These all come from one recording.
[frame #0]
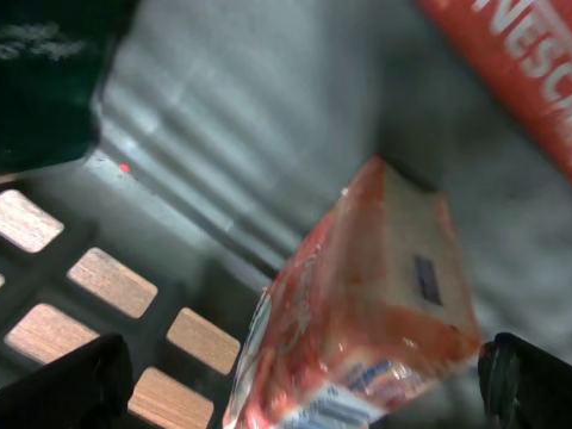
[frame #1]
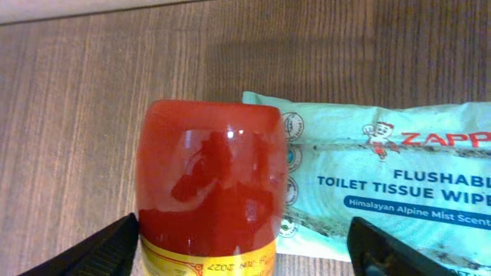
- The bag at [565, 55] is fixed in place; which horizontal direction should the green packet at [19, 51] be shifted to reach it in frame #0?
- right
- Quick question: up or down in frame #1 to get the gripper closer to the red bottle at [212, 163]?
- up
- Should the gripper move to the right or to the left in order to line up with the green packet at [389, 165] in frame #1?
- right
